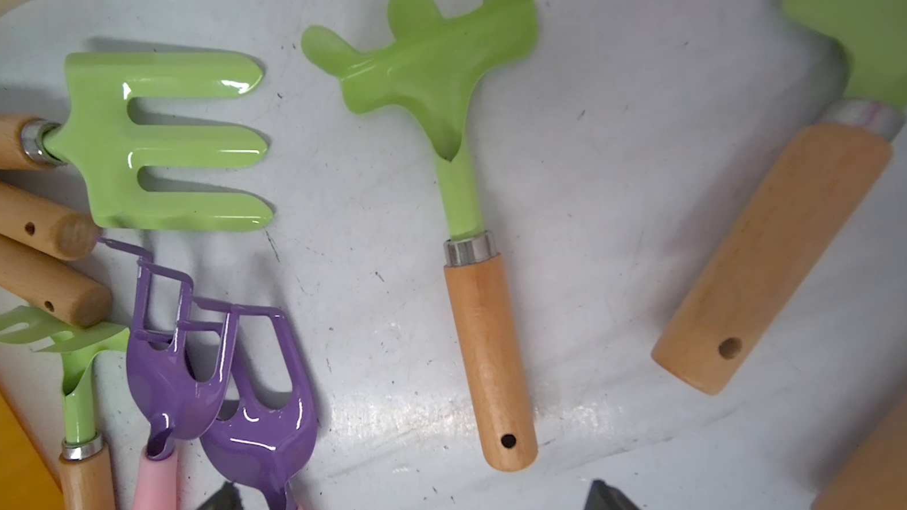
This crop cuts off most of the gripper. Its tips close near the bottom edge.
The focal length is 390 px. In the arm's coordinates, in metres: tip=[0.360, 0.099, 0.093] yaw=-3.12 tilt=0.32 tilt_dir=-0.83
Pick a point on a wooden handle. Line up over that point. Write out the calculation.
Wooden handle: at (488, 338)
Going straight down, the gripper lands at: (459, 370)
Offset right in the image ≈ 0.012 m
Offset up in the image ≈ 0.023 m
Image right, in the arm's axes = (cos(yaw), sin(yaw)) = (cos(-3.12), sin(-3.12)) = (-1.000, -0.022)
Image up, in the arm's axes = (-sin(yaw), cos(yaw)) = (0.022, -1.000)
Move = offset right × image right + offset up × image up = 0.012 × (-1.000, -0.022) + 0.023 × (0.022, -1.000) = (-0.011, -0.023) m
Target = tip + move = (0.360, 0.099) + (-0.011, -0.023) = (0.349, 0.076) m
Length of the move = √((-0.011)² + (-0.023)²) = 0.025 m
Lined up before the move (within 0.02 m)? 0.025 ≥ 0.02, so no
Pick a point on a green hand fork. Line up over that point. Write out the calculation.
Green hand fork: at (158, 140)
Going straight down, the gripper lands at: (459, 370)
Offset right in the image ≈ -0.132 m
Offset up in the image ≈ 0.091 m
Image right, in the arm's axes = (cos(yaw), sin(yaw)) = (cos(-3.12), sin(-3.12)) = (-1.000, -0.022)
Image up, in the arm's axes = (-sin(yaw), cos(yaw)) = (0.022, -1.000)
Move = offset right × image right + offset up × image up = -0.132 × (-1.000, -0.022) + 0.091 × (0.022, -1.000) = (0.134, -0.088) m
Target = tip + move = (0.360, 0.099) + (0.134, -0.088) = (0.494, 0.011) m
Length of the move = √(0.134² + (-0.088)²) = 0.160 m
Lined up before the move (within 0.02 m)? 0.160 ≥ 0.02, so no
